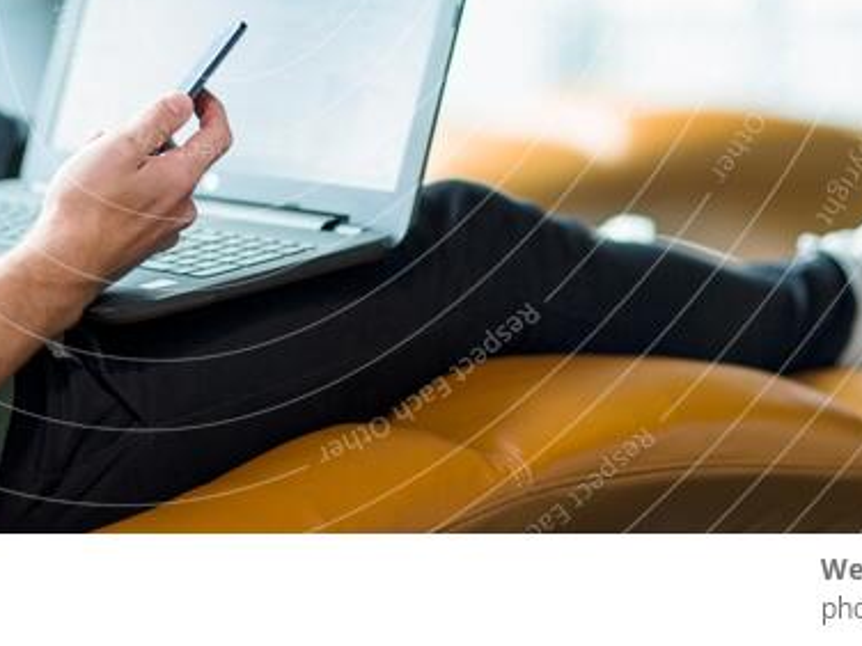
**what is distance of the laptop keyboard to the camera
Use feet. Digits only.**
7.5

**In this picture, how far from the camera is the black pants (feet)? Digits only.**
7.4

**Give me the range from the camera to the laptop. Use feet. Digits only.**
8.2

